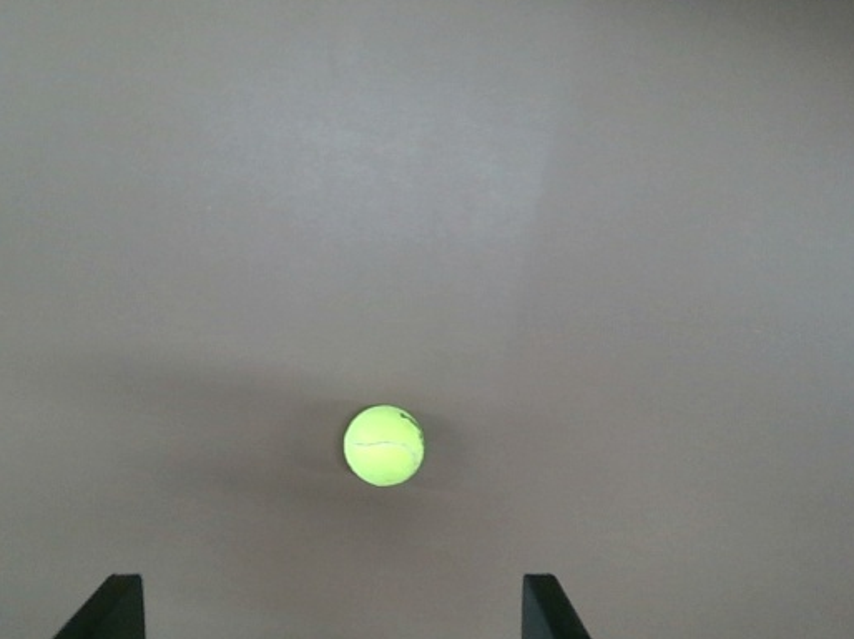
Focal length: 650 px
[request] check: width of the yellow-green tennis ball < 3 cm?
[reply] No.
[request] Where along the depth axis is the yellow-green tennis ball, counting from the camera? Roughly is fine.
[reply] Approximately 52 cm.
